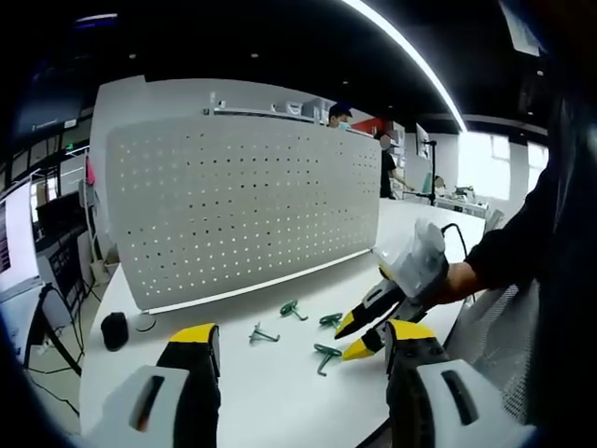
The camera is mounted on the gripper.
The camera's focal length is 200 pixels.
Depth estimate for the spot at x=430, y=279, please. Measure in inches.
approximately 6.6 inches

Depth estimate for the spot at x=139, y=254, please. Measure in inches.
approximately 10.8 inches

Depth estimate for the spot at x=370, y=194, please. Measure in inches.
approximately 22.8 inches

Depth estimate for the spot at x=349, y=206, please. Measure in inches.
approximately 21.1 inches

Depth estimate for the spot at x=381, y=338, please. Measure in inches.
approximately 8.0 inches

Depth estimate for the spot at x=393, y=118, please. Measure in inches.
approximately 161.5 inches

